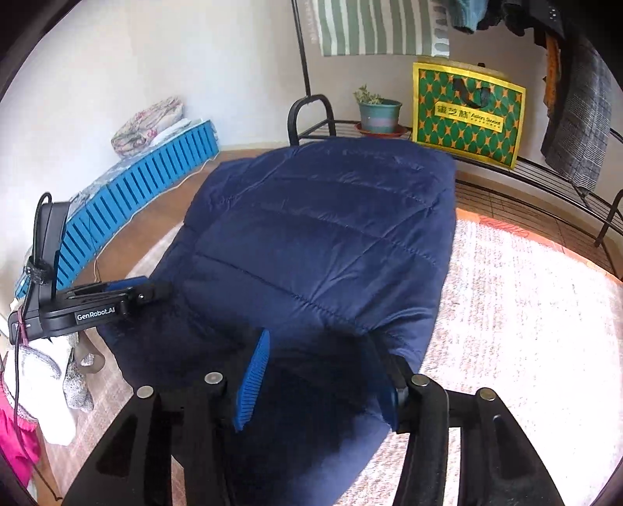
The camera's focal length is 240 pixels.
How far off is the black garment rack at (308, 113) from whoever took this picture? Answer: 116.2cm.
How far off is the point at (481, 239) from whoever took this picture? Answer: 21.5cm.
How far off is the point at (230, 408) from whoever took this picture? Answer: 6.1cm.
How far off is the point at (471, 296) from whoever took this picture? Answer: 17.4cm.
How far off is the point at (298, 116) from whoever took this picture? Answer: 120.3cm.
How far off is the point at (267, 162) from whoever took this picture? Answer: 25.8cm.
